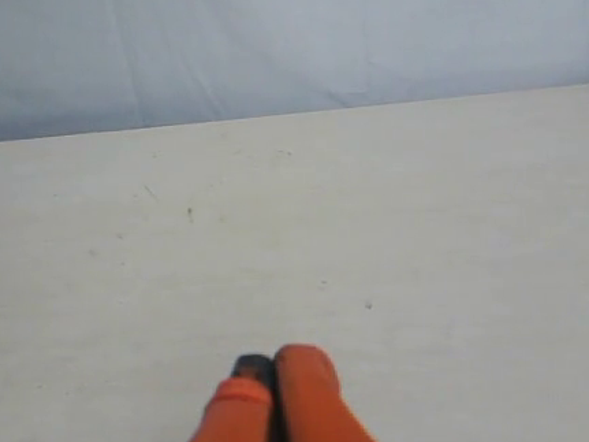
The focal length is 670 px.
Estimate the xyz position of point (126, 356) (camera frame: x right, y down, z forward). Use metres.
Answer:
(-0.092, 0.074, 0.366)

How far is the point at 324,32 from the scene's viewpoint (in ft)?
1.97

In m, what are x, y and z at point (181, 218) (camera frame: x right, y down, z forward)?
(-0.082, -0.002, 0.485)

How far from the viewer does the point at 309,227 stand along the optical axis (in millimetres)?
457

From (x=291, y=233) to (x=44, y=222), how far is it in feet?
0.63

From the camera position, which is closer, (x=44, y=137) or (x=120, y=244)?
(x=120, y=244)

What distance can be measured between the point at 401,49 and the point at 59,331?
391mm

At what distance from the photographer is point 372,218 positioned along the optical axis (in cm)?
45.9

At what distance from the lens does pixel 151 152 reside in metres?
0.59

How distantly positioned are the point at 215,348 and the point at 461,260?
15.7cm

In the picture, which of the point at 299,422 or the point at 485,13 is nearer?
the point at 299,422

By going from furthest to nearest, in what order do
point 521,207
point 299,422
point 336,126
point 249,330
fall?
point 336,126 → point 521,207 → point 249,330 → point 299,422

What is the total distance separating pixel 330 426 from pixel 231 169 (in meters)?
0.46

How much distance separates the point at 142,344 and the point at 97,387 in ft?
0.12

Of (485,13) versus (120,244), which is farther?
(485,13)

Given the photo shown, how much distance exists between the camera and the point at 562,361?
1.094ft

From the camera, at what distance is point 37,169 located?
0.58 m

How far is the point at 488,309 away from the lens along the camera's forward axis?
0.37 metres

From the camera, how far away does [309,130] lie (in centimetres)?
59.1

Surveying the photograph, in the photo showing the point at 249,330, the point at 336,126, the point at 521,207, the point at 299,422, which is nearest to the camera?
the point at 299,422

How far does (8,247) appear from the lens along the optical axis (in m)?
0.48

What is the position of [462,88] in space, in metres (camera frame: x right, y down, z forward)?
(0.157, -0.124, 0.638)

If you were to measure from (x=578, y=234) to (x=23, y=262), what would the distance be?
36.2 cm
